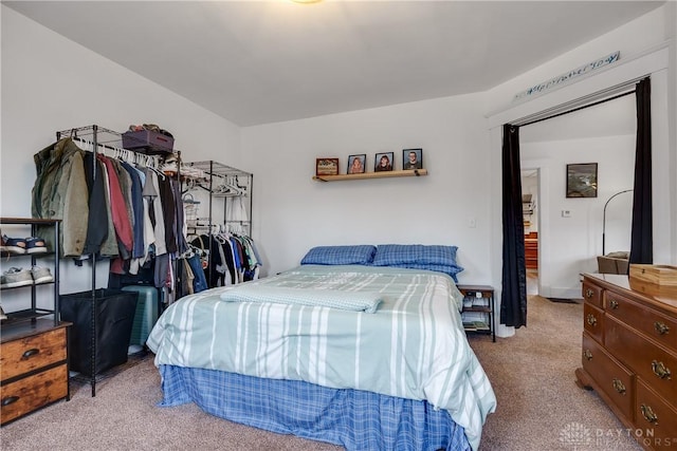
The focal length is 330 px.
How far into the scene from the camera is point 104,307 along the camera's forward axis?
2.18 metres

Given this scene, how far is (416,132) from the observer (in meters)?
3.65

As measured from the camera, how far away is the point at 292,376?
1.58m

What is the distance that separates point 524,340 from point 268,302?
256cm

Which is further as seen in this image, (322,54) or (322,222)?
(322,222)

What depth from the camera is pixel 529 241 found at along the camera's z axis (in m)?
7.80

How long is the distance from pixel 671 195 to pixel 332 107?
9.81ft

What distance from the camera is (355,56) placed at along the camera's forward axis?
2684 mm

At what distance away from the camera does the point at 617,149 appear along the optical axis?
4.61 m

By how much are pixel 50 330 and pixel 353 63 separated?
281 centimetres

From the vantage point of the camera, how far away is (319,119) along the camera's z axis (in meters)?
4.06

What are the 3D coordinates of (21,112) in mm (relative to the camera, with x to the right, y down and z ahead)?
(-2103, -751, 2176)

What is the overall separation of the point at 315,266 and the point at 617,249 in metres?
4.33

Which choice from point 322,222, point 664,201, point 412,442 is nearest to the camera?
point 412,442

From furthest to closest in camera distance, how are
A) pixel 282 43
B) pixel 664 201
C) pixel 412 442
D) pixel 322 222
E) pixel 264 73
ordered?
pixel 322 222, pixel 264 73, pixel 282 43, pixel 664 201, pixel 412 442

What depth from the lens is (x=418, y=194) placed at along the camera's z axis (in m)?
3.63

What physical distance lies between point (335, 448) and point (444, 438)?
1.63 ft

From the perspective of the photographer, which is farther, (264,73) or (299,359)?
(264,73)

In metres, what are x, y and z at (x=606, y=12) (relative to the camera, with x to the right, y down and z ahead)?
(1.73, -1.38, 2.11)

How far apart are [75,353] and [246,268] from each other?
1.64 meters

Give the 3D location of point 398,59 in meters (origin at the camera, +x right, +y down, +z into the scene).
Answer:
(0.50, -1.39, 2.74)

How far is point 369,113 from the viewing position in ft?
12.6

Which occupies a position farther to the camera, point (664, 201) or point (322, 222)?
point (322, 222)
